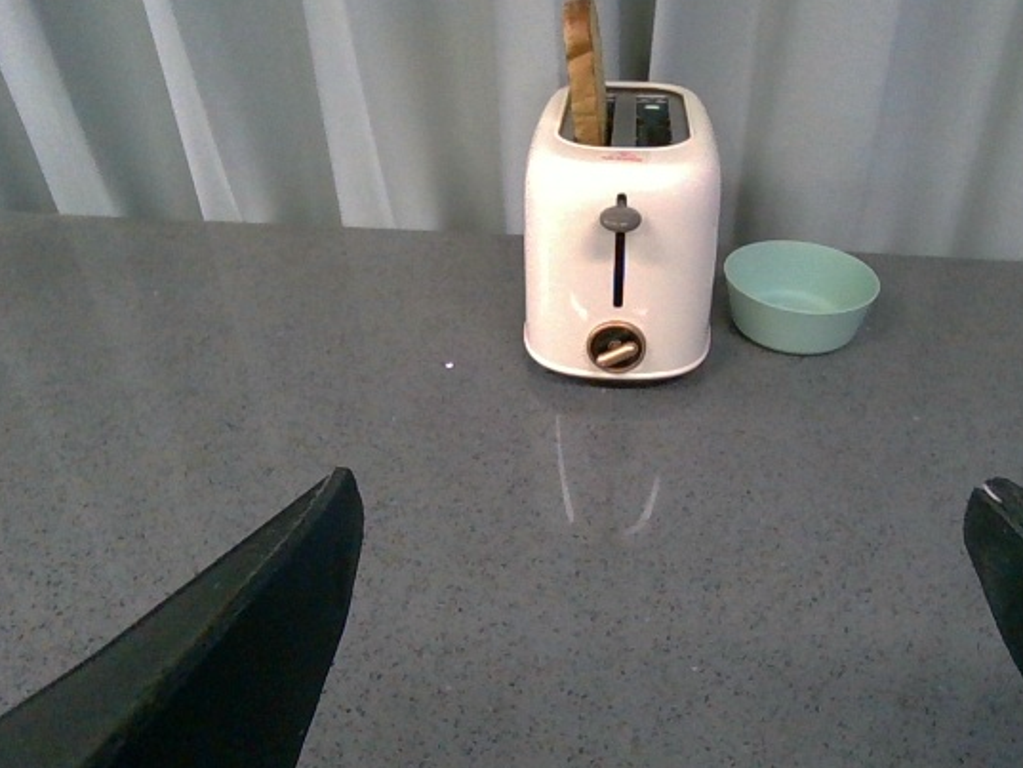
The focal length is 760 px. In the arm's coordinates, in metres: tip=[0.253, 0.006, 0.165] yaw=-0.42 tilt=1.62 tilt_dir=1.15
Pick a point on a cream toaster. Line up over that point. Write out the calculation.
Cream toaster: pixel (618, 214)
Where the gripper would land: below the image
Offset right in the image ≈ 0.011 m
Offset up in the image ≈ 0.346 m
Image right, in the arm's axes = (cos(yaw), sin(yaw)) = (cos(-0.42), sin(-0.42)) = (0.913, -0.408)
Image up, in the arm's axes = (-sin(yaw), cos(yaw)) = (0.408, 0.913)
Move = offset right * image right + offset up * image up = 0.011 * (0.913, -0.408) + 0.346 * (0.408, 0.913) = (0.151, 0.311) m
New position = tip + move = (0.253, 0.006) + (0.151, 0.311) = (0.404, 0.317) m
Distance to move = sqrt(0.151^2 + 0.311^2) = 0.346 m
Lined up before moving (within 0.02 m)? 0.346 >= 0.02, so no
